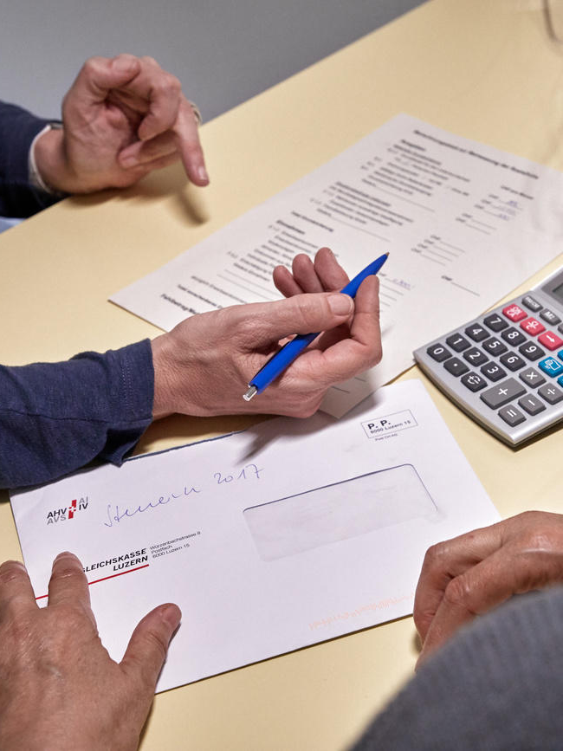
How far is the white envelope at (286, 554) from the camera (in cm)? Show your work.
Endpoints: (38, 600), (473, 468)
Actual size ~ 32.3 cm
Apparent size = sqrt((473 - 38)**2 + (600 - 468)**2) = 455 px
Focal length ~ 850 px
Distance = focal length * actual size / apparent size = 850 * 32.3 / 455 = 60.3 cm
